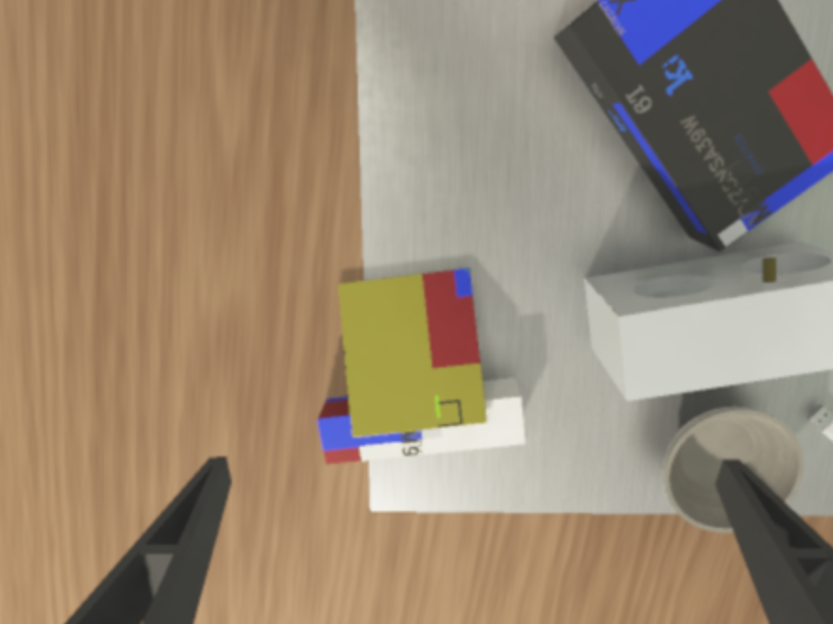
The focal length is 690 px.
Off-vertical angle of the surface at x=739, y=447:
90°
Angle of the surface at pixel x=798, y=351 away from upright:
90°
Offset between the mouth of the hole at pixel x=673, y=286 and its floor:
9 mm
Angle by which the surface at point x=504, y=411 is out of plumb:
90°
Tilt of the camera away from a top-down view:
15°
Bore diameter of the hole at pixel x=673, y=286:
43 mm
